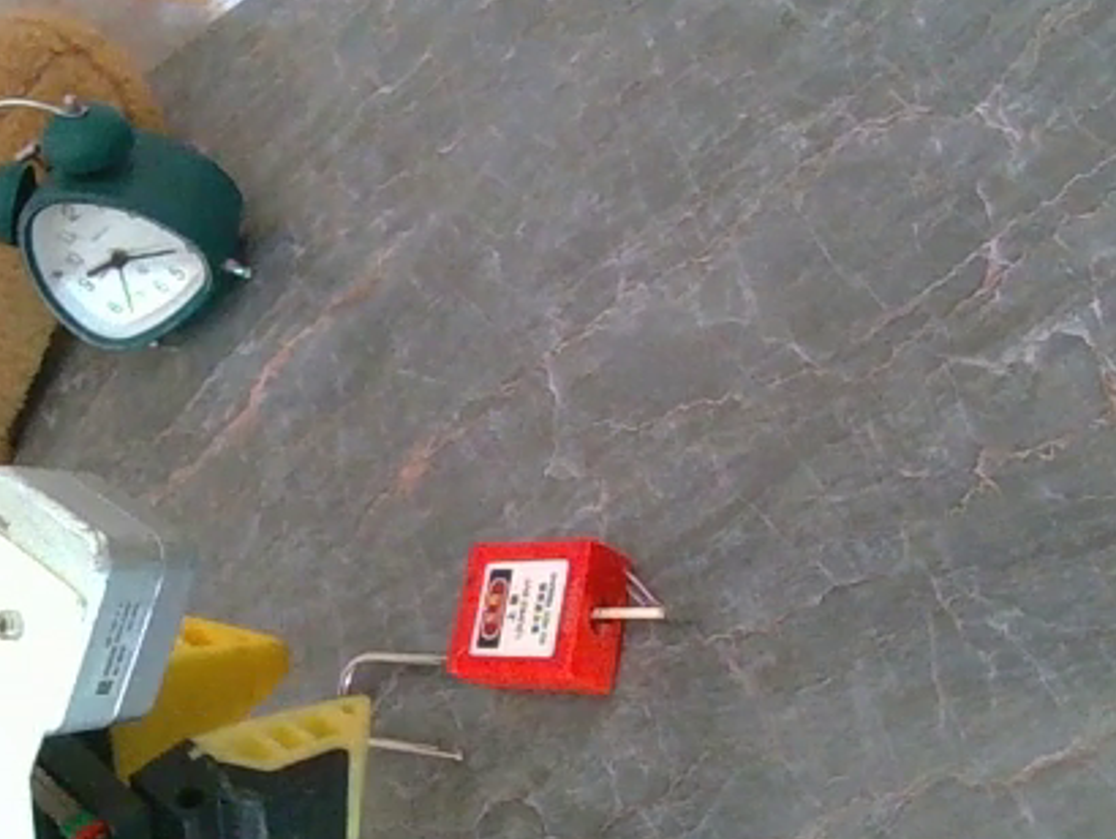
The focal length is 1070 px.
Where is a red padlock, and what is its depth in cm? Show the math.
Pixel: (534, 619)
Edges: (502, 543), (502, 687)
Size in pixels = 687 - 543 = 144 px
Actual size ≈ 4.0 cm
Depth = focal length × actual size / size in pixels = 1070 × 4.0 / 144 = 29.7 cm
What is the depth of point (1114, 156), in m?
0.254
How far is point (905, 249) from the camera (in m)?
0.281
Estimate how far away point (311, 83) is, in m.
0.507
